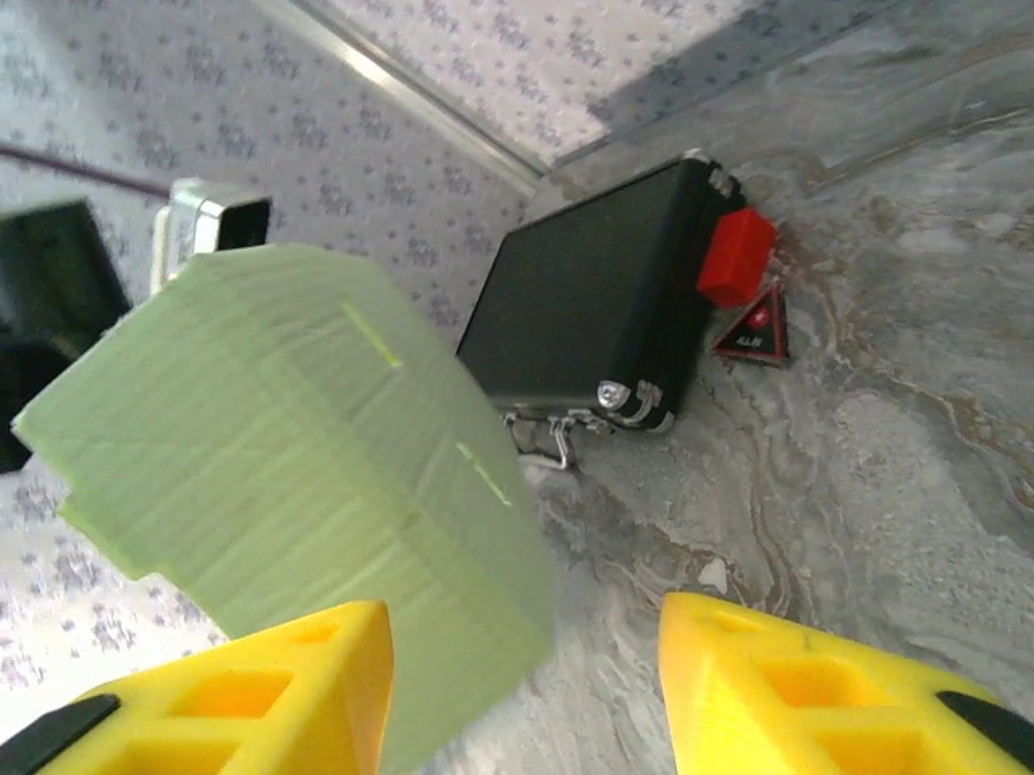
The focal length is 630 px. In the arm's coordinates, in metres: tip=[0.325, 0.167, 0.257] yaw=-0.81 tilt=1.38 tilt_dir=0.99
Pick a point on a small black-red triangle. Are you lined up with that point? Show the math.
Small black-red triangle: pixel (755, 338)
Spot straight below the gripper: below the image
Gap right in the image ≈ -0.029 m
Gap up in the image ≈ 0.277 m
Image right, in the arm's axes = (cos(yaw), sin(yaw)) = (cos(-0.81), sin(-0.81)) = (0.689, -0.724)
Image up, in the arm's axes = (-sin(yaw), cos(yaw)) = (0.724, 0.689)
Move = gap right × image right + gap up × image up = -0.029 × (0.689, -0.724) + 0.277 × (0.724, 0.689) = (0.181, 0.212) m
Target = tip + move = (0.325, 0.167) + (0.181, 0.212) = (0.506, 0.379) m
Distance to move = √(0.181² + 0.212²) = 0.279 m
Lined up (within 0.02 m)? 0.279 ≥ 0.02, so no
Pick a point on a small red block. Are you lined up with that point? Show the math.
Small red block: pixel (745, 238)
Spot straight below the gripper: below the image
Gap right in the image ≈ 0.002 m
Gap up in the image ≈ 0.341 m
Image right, in the arm's axes = (cos(yaw), sin(yaw)) = (cos(-0.81), sin(-0.81)) = (0.689, -0.724)
Image up, in the arm's axes = (-sin(yaw), cos(yaw)) = (0.724, 0.689)
Move = gap right × image right + gap up × image up = 0.002 × (0.689, -0.724) + 0.341 × (0.724, 0.689) = (0.248, 0.234) m
Target = tip + move = (0.325, 0.167) + (0.248, 0.234) = (0.573, 0.401) m
Distance to move = √(0.248² + 0.234²) = 0.341 m
Lined up (within 0.02 m)? 0.341 ≥ 0.02, so no
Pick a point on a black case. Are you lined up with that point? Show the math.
Black case: pixel (590, 318)
Spot straight below the gripper: below the image
Gap right in the image ≈ -0.112 m
Gap up in the image ≈ 0.336 m
Image right, in the arm's axes = (cos(yaw), sin(yaw)) = (cos(-0.81), sin(-0.81)) = (0.689, -0.724)
Image up, in the arm's axes = (-sin(yaw), cos(yaw)) = (0.724, 0.689)
Move = gap right × image right + gap up × image up = -0.112 × (0.689, -0.724) + 0.336 × (0.724, 0.689) = (0.166, 0.313) m
Target = tip + move = (0.325, 0.167) + (0.166, 0.313) = (0.491, 0.480) m
Distance to move = √(0.166² + 0.313²) = 0.354 m
Lined up (within 0.02 m)? 0.354 ≥ 0.02, so no
